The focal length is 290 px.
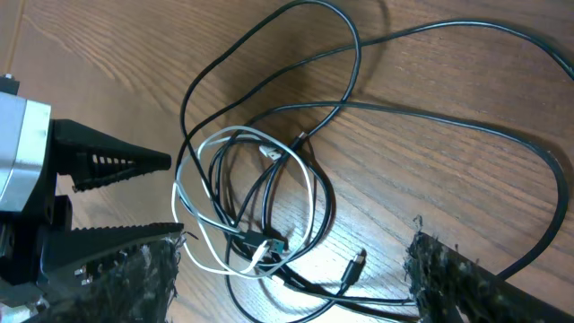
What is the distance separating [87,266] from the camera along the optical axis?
173 millimetres

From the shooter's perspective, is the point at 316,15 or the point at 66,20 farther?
the point at 66,20

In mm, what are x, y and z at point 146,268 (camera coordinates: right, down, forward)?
(-40, 32, 84)

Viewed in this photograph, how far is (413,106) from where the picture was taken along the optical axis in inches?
9.21

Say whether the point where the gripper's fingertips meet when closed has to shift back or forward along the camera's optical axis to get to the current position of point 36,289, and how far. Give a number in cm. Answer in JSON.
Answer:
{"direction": "forward", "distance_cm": 7.0}

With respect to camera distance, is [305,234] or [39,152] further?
[305,234]

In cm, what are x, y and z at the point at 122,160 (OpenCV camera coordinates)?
(-13.4, 0.0, 24.0)

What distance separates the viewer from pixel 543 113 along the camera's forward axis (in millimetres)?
193

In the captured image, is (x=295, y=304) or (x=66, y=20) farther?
(x=66, y=20)

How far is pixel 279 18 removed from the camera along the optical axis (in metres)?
0.303

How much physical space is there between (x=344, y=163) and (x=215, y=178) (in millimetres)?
155

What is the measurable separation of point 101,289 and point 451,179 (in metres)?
0.227

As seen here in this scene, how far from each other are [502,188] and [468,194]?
0.069ft

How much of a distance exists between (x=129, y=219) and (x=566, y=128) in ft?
1.594

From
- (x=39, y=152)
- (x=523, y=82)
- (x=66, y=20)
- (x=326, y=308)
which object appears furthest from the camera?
(x=66, y=20)

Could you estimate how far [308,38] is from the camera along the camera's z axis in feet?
0.935

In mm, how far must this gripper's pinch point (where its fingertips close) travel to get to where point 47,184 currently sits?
162

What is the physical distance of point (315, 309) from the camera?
0.888 ft

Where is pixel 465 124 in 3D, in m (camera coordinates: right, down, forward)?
(0.134, -0.026, 0.214)

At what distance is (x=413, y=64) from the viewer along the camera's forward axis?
0.235m

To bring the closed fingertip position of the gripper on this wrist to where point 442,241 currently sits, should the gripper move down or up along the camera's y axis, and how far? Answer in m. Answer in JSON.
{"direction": "down", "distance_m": 0.027}

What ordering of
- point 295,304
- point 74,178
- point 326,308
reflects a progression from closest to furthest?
point 74,178, point 326,308, point 295,304

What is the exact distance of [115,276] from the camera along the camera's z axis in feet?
0.231

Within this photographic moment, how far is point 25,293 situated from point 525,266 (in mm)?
310

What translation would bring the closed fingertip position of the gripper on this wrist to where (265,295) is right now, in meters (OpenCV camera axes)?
(-0.020, 0.105, 0.205)

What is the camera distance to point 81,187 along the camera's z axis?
23.4 cm

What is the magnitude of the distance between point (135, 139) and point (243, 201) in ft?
0.710
